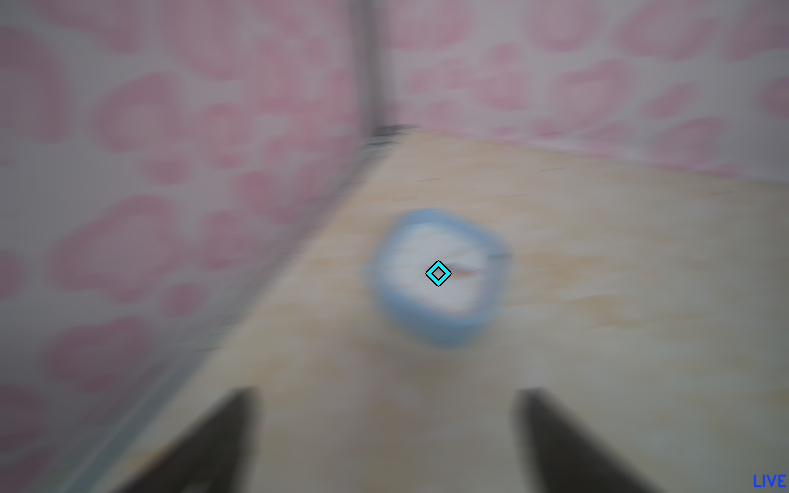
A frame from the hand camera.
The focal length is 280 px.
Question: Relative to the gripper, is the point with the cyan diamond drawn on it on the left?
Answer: No.

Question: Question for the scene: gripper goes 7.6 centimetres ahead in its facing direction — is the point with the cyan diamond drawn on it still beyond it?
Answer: Yes.

